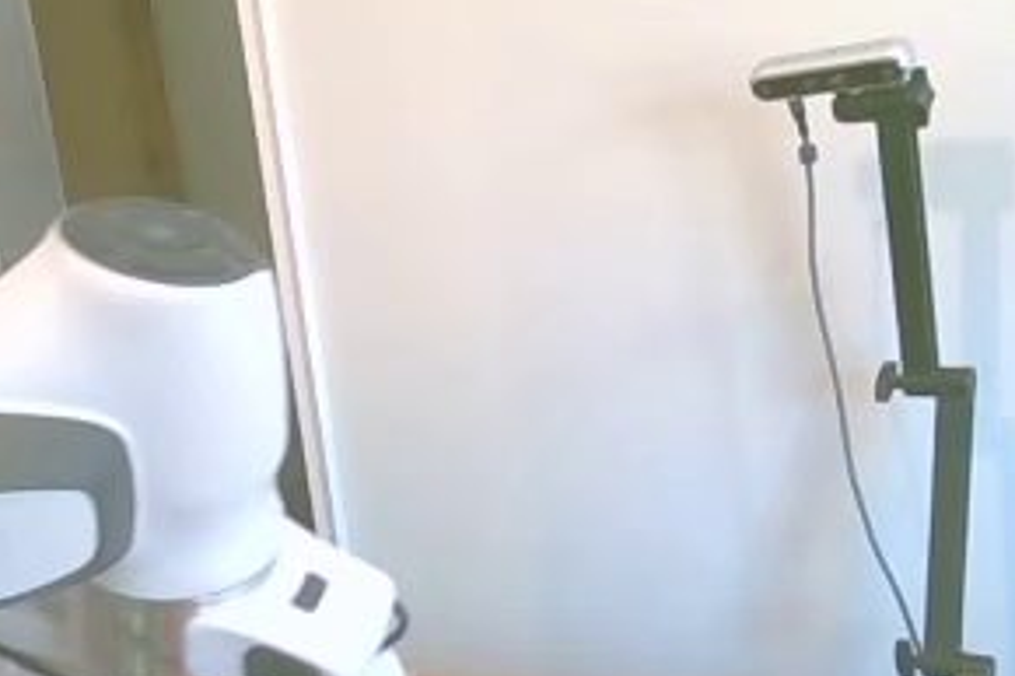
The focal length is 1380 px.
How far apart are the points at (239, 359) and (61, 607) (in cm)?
16.5
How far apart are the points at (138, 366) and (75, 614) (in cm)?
13.4
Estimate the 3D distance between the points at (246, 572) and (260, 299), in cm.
11.1
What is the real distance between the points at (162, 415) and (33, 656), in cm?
17.5
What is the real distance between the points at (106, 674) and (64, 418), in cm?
17.0
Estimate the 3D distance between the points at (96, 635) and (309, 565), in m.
0.09
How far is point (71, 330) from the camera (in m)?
0.46
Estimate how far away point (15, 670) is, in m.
0.60
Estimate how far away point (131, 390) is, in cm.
46.7
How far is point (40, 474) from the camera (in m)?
0.45
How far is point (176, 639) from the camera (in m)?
0.53
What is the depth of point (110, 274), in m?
0.46
